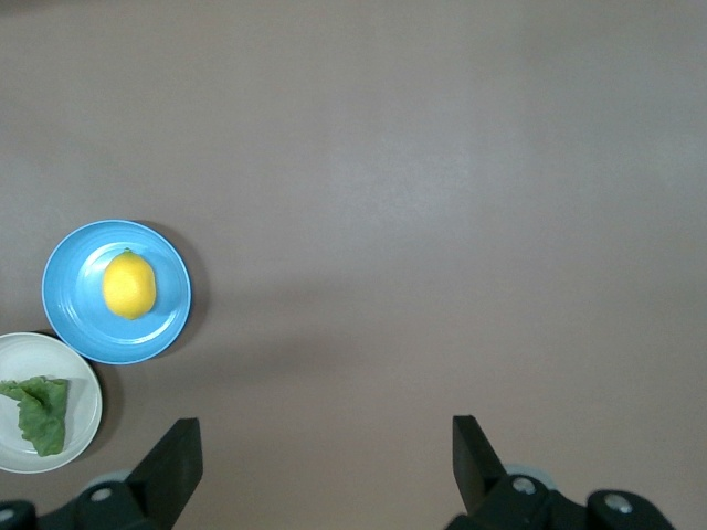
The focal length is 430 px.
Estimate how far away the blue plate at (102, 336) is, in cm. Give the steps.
True size ~ 19.7 cm
Edge pixels: (42, 292), (190, 292)
Apparent size = 190 - 42 = 148 px
Distance from the camera = focal length * true size / apparent size = 430 * 19.7 / 148 = 57.2 cm
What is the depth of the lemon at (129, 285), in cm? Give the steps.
True size ~ 9.2 cm
Edge pixels: (129, 248), (129, 318)
Apparent size = 318 - 248 = 70 px
Distance from the camera = focal length * true size / apparent size = 430 * 9.2 / 70 = 56.5 cm
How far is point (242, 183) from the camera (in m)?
0.594
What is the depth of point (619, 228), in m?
0.617
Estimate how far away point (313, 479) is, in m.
0.630
